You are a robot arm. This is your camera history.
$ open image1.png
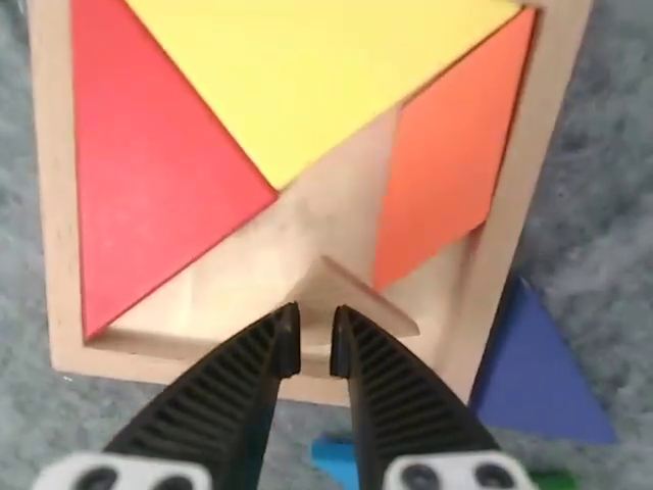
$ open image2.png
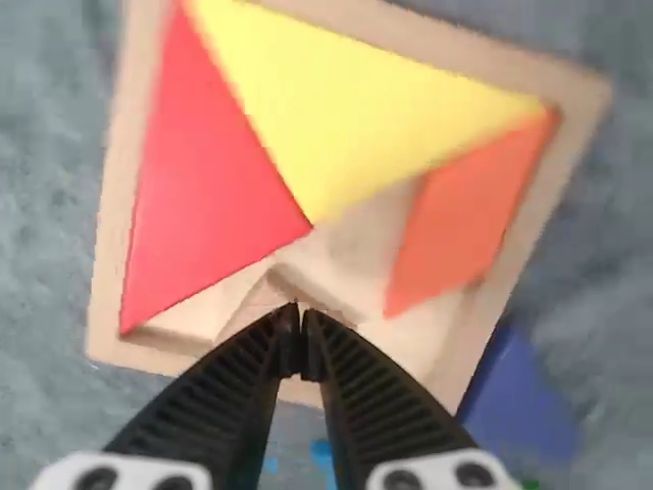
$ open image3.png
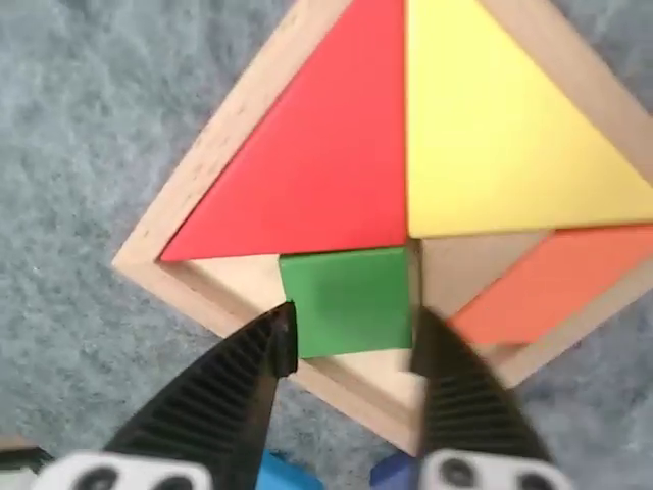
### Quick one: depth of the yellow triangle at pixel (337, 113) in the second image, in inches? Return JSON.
{"answer_in": 4.7}

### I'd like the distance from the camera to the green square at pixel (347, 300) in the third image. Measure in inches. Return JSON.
{"answer_in": 5.3}

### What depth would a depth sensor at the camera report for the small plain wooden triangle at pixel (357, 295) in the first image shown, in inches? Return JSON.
{"answer_in": 5.1}

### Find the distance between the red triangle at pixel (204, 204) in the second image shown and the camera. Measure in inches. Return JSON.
{"answer_in": 5.1}

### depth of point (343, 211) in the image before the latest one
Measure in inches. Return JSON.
{"answer_in": 5.4}

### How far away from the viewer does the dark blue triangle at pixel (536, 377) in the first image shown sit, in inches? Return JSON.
{"answer_in": 5.3}

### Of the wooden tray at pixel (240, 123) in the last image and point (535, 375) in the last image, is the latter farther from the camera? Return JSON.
{"answer": true}

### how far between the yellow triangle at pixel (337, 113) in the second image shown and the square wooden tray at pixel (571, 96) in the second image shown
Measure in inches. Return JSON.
{"answer_in": 2.4}

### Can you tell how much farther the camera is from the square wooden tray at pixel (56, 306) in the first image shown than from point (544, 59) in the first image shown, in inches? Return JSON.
{"answer_in": 0.9}

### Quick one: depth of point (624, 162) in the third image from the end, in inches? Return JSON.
{"answer_in": 4.7}

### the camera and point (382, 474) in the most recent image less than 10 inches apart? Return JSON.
{"answer": true}

